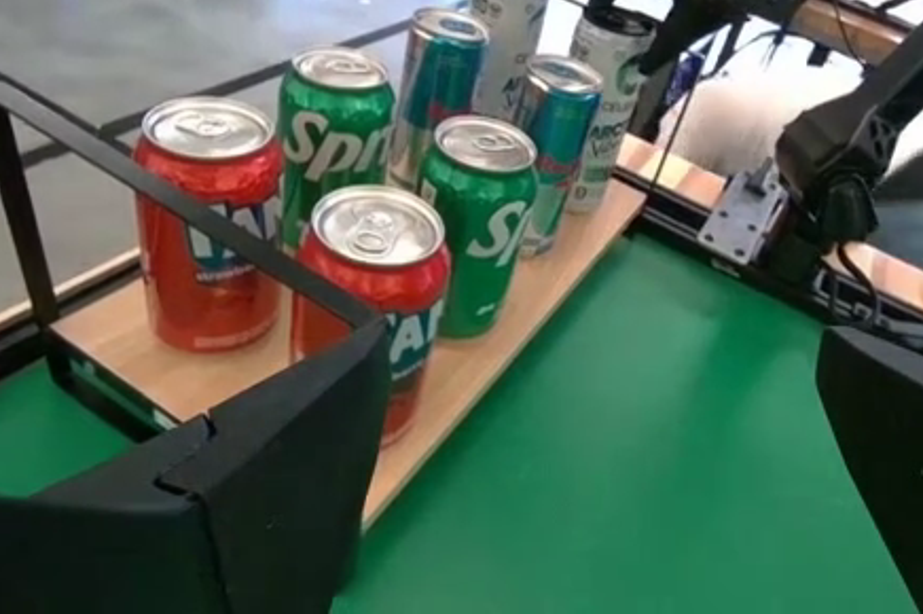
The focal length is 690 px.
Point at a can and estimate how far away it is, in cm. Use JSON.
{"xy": [477, 183], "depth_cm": 35.3}
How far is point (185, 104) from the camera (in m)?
0.323
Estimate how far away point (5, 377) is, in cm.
37.9
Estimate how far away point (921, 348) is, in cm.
59.3
